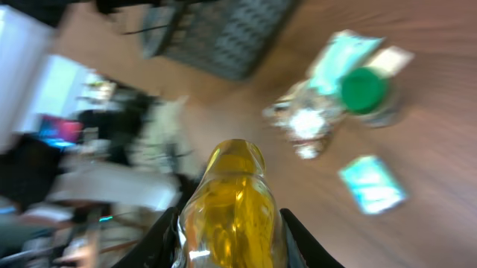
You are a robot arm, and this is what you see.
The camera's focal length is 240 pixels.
Question: Estimate the physical length of the green-lidded jar from the picture. Use cm. No need to be exact. Spell it out.
Answer: Nine centimetres.

Question: Is the green packet small enough across to fit a 10 centimetres opening?
Answer: Yep.

Question: Quick one: depth of the green packet, in cm? No need to be exact. Spell it out.
Answer: Thirty-three centimetres.

Question: Depth to the green-lidded jar, please. Use cm. No need to be exact. Spell it out.
Answer: Thirty-two centimetres.

